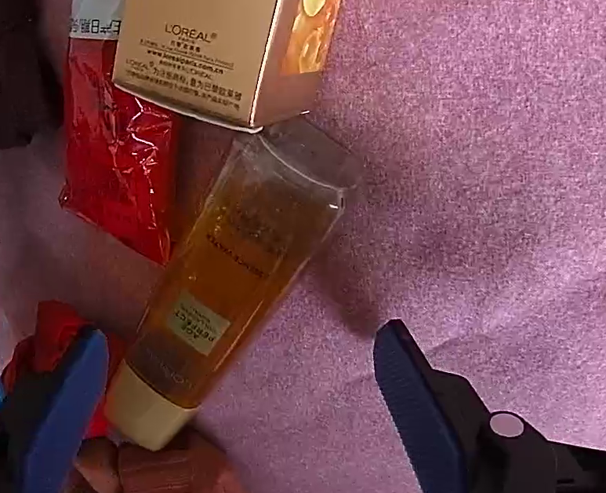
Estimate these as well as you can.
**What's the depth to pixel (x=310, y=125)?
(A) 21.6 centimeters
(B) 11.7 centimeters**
(B) 11.7 centimeters

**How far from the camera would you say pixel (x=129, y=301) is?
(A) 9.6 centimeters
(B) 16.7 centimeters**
(B) 16.7 centimeters

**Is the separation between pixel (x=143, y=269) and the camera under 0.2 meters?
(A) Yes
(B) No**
(A) Yes

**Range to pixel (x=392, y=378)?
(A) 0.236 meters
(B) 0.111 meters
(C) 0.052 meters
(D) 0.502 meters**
(B) 0.111 meters

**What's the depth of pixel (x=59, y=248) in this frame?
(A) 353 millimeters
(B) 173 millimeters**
(B) 173 millimeters

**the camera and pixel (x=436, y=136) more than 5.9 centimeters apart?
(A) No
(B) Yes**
(B) Yes

